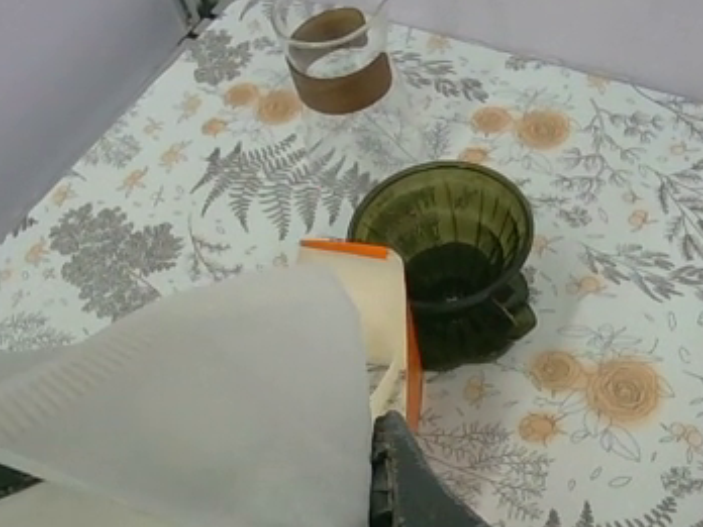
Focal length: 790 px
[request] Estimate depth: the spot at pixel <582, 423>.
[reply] 0.448 m.
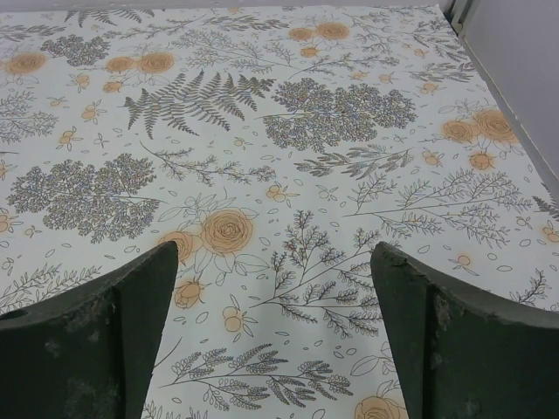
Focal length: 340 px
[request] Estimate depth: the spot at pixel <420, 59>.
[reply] 0.390 m.
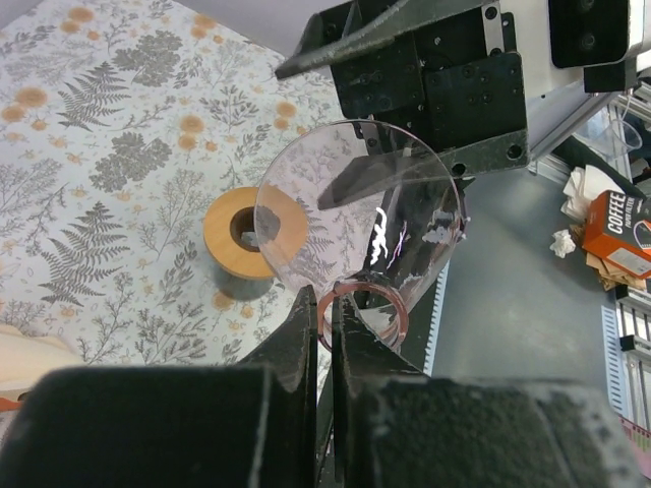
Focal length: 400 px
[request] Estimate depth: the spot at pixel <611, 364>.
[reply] 0.718 m.
